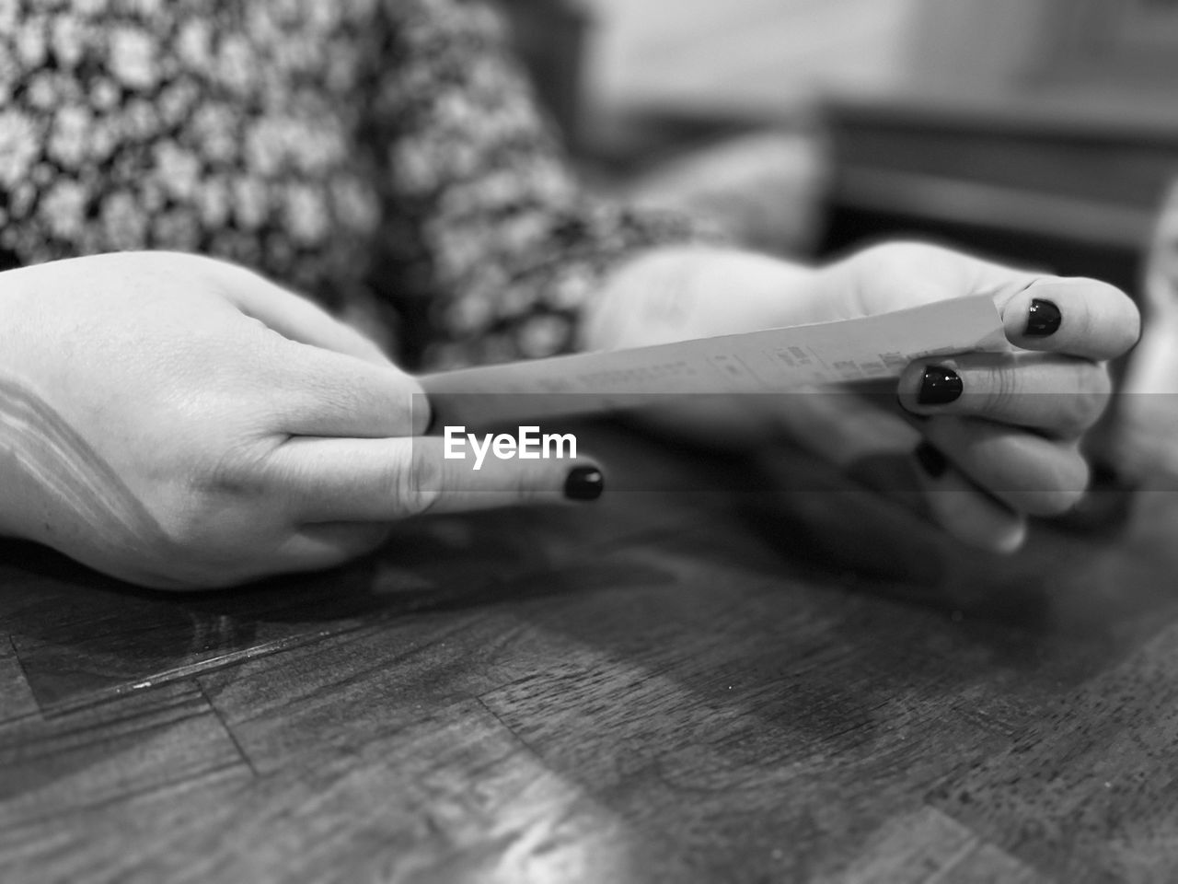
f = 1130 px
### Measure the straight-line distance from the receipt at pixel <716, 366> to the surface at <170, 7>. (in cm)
19.6 cm

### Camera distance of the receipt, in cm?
24.5 cm

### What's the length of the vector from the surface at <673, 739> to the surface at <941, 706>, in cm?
6.2 cm

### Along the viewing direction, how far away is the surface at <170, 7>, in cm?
32.0 cm

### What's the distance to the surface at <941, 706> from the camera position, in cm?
24.2 cm

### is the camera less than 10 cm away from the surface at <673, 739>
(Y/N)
N

